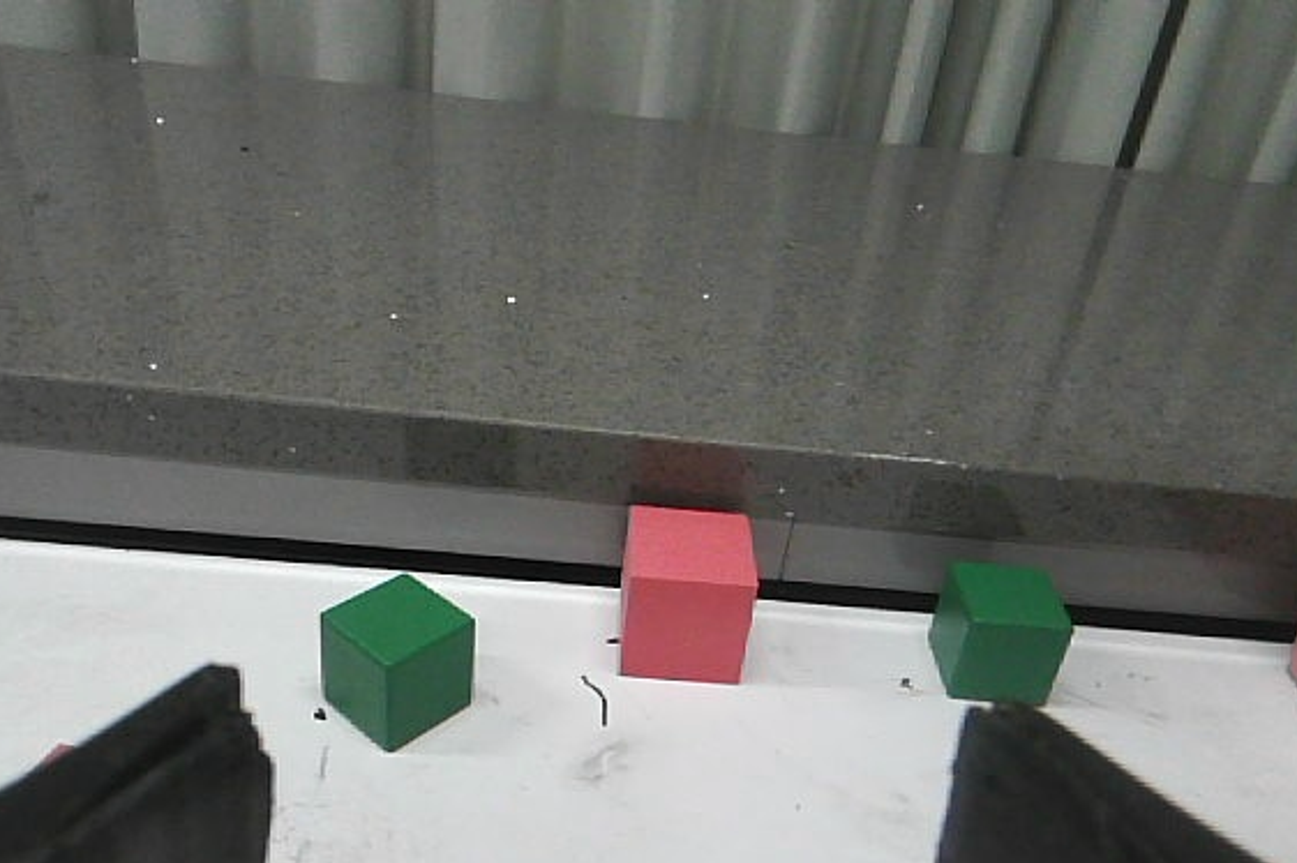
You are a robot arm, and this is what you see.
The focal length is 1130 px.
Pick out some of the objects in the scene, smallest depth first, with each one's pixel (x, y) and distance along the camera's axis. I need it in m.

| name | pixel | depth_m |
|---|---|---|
| green block | [398, 656] | 0.465 |
| red block | [691, 578] | 0.512 |
| green block | [998, 633] | 0.529 |

